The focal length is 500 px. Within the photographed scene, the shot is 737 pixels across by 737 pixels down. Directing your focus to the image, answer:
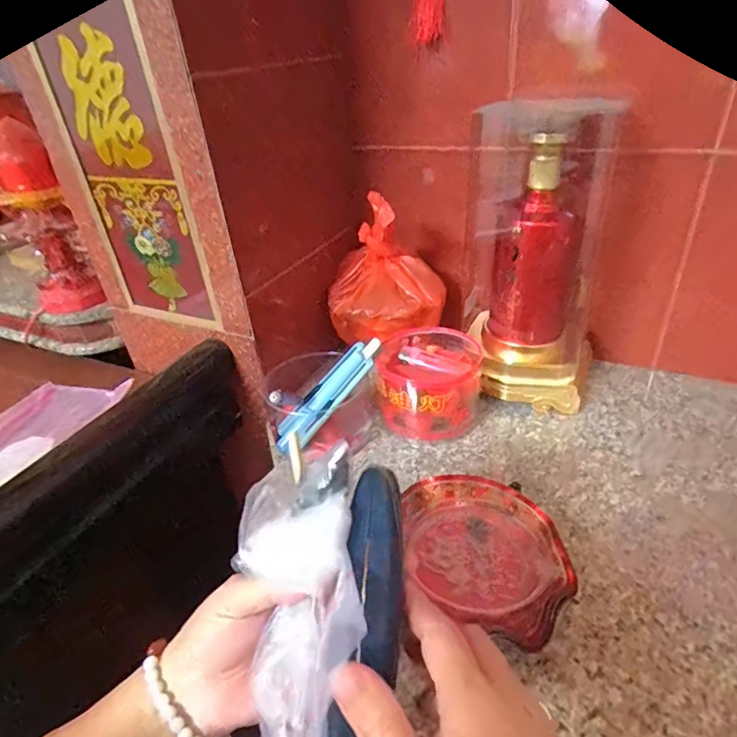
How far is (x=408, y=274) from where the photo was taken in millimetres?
585

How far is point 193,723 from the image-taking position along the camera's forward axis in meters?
0.276

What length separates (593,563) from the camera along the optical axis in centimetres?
40.9

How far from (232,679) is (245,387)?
13.33 inches

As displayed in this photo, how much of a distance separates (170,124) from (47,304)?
13.24 inches

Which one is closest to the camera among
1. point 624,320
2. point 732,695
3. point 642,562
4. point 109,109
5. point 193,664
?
point 193,664

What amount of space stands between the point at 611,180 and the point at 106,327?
1.977 ft

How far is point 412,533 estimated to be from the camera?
405 millimetres

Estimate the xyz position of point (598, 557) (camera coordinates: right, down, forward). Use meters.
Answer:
(0.189, 0.156, 0.413)

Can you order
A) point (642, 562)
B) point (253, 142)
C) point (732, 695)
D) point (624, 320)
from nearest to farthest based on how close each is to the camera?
point (732, 695) → point (642, 562) → point (253, 142) → point (624, 320)

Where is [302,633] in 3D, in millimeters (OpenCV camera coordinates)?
(-36, 143, 271)

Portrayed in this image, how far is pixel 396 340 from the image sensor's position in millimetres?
589

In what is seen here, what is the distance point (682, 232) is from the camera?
20.85 inches

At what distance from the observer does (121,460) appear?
1.533ft

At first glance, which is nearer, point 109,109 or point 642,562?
point 642,562

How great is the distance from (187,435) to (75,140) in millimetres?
311

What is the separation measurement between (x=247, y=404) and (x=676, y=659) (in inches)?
18.03

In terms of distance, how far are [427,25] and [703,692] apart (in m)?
0.630

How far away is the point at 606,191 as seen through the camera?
0.507 m

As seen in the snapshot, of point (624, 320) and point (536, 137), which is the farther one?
point (624, 320)

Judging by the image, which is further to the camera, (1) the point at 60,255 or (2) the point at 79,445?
(1) the point at 60,255

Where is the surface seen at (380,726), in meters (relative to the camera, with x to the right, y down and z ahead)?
(0.005, 0.149, 0.209)

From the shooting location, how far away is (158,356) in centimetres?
63.8
